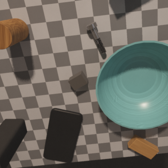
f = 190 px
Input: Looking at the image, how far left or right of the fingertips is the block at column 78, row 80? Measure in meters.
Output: 0.055 meters left or so.
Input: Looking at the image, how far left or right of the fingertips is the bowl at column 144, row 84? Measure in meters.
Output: 0.077 meters right or so.
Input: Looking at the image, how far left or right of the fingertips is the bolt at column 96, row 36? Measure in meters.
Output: 0.019 meters left or so.
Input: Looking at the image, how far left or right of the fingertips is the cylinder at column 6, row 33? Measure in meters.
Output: 0.147 meters left or so.
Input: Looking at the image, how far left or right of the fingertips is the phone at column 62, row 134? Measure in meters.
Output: 0.100 meters left or so.
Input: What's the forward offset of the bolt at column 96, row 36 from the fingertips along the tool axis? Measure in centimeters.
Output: About 26.1 centimeters, forward only.
